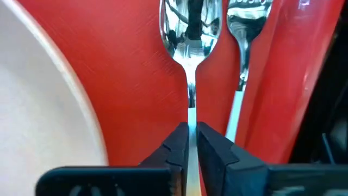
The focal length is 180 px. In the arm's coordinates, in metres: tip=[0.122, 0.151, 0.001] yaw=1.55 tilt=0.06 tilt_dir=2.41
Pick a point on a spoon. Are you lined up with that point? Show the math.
Spoon: at (189, 32)
Spot straight below the gripper: (191, 119)
Gap right in the image ≈ -0.005 m
Gap up in the image ≈ 0.056 m
Image right, in the arm's axes = (cos(yaw), sin(yaw)) = (cos(1.55), sin(1.55)) = (0.021, 1.000)
Image up, in the arm's axes = (-sin(yaw), cos(yaw)) = (-1.000, 0.021)
Move = gap right * image right + gap up * image up = -0.005 * (0.021, 1.000) + 0.056 * (-1.000, 0.021) = (-0.056, -0.004) m
Goal = tip + move = (0.122, 0.151) + (-0.056, -0.004) = (0.066, 0.147) m
Distance to move = sqrt((-0.056)^2 + (-0.004)^2) = 0.056 m
Lined up (within 0.02 m)? 0.056 >= 0.02, so no
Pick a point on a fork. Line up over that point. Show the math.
Fork: at (246, 27)
Spot straight below the gripper: (191, 119)
Gap right in the image ≈ 0.028 m
Gap up in the image ≈ 0.060 m
Image right, in the arm's axes = (cos(yaw), sin(yaw)) = (cos(1.55), sin(1.55)) = (0.021, 1.000)
Image up, in the arm's axes = (-sin(yaw), cos(yaw)) = (-1.000, 0.021)
Move = gap right * image right + gap up * image up = 0.028 * (0.021, 1.000) + 0.060 * (-1.000, 0.021) = (-0.059, 0.029) m
Goal = tip + move = (0.122, 0.151) + (-0.059, 0.029) = (0.063, 0.180) m
Distance to move = sqrt((-0.059)^2 + 0.029^2) = 0.066 m
Lined up before moving (within 0.02 m)? 0.066 >= 0.02, so no
